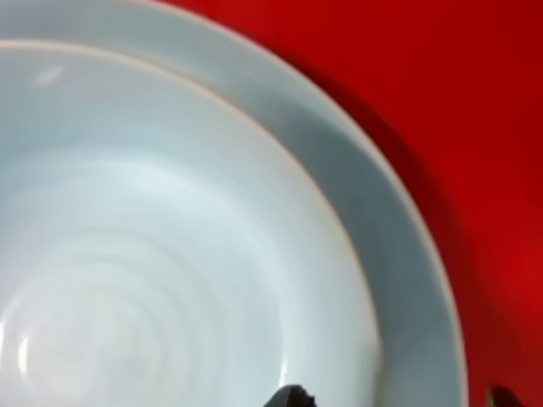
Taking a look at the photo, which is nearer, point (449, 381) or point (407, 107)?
point (449, 381)

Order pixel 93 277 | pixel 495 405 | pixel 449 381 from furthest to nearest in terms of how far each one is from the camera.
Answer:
pixel 93 277, pixel 449 381, pixel 495 405

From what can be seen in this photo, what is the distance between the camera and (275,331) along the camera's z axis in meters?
0.158

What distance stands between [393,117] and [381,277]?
1.76 inches

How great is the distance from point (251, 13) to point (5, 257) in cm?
8.4

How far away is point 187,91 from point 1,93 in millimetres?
41

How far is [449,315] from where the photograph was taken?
0.467 ft

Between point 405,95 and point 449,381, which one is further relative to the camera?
point 405,95

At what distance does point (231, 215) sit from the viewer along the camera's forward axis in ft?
0.532

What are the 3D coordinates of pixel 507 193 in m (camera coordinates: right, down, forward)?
(0.063, -0.003, 0.166)

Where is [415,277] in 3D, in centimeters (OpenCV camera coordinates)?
(3.3, 1.7, 14.5)

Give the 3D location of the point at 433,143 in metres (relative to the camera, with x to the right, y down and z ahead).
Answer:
(0.043, -0.016, 0.167)

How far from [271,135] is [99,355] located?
66 millimetres

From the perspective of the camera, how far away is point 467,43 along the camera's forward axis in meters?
0.169

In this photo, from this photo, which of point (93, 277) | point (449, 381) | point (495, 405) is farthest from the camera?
point (93, 277)

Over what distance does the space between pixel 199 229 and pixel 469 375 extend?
0.078 m

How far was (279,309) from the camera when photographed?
0.158m

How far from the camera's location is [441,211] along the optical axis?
0.545ft

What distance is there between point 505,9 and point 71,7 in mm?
109

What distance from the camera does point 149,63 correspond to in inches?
6.12

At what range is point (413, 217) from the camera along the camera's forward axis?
14.4cm

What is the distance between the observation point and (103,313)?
0.165 meters
